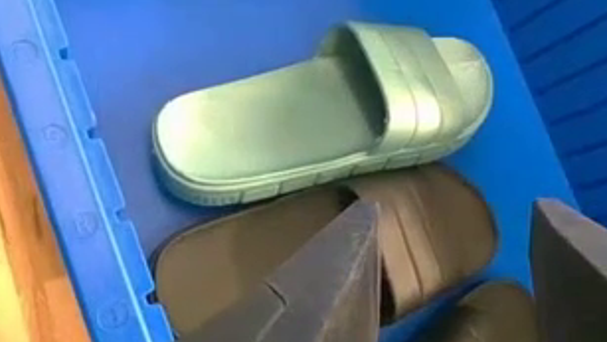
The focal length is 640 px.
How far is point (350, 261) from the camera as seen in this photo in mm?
80

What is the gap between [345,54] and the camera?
0.462 metres

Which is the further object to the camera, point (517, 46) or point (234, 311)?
point (517, 46)

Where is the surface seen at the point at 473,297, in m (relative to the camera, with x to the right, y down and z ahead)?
(0.126, 0.093, 0.469)

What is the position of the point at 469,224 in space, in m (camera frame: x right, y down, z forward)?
(0.123, 0.039, 0.466)

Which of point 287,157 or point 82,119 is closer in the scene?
point 82,119

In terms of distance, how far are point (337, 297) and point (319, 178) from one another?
366 mm

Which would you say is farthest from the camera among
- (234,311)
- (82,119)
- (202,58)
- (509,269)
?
(509,269)

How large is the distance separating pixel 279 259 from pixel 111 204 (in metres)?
0.197

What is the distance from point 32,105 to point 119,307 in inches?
2.92

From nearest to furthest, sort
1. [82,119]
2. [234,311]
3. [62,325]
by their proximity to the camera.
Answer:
[234,311]
[82,119]
[62,325]

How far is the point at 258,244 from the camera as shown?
0.421 metres

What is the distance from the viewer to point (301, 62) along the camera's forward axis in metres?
0.482

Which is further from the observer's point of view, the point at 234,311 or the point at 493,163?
the point at 493,163

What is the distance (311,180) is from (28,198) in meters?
0.170

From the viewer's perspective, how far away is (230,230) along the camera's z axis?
0.422 meters

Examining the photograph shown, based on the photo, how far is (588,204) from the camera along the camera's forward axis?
549 millimetres

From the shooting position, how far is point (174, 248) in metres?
0.411

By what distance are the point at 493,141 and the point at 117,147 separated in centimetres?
30.2

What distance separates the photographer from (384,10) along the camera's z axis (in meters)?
0.527

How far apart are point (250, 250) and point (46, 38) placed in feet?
0.695

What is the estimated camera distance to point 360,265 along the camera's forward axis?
8.0 centimetres

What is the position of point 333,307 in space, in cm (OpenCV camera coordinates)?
(0.3, 1.4, 6.9)
